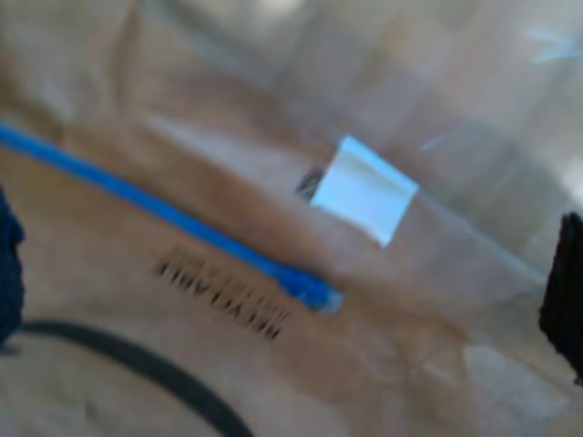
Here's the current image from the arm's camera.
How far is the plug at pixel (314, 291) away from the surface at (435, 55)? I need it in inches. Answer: About 6.7 in.
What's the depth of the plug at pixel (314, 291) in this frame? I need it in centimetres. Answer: About 36.3 cm.
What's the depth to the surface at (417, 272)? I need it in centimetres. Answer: About 38.2 cm.
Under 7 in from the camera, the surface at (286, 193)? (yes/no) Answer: No.
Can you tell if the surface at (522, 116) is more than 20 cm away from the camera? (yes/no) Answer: Yes.
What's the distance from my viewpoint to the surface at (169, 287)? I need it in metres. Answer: About 0.363 m.
